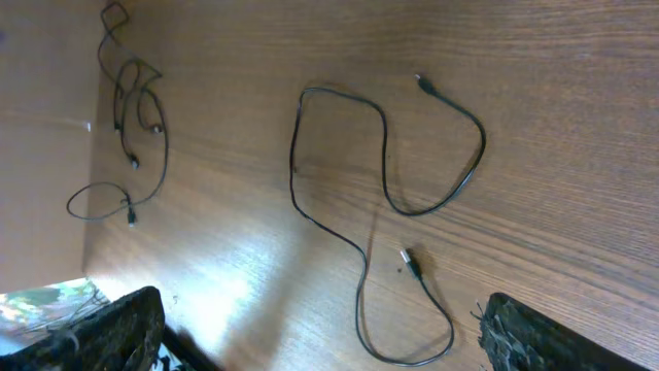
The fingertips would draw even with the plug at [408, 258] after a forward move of 19.9 centimeters.
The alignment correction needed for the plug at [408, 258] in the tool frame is 7.9 centimeters to the right and 13.2 centimeters down.
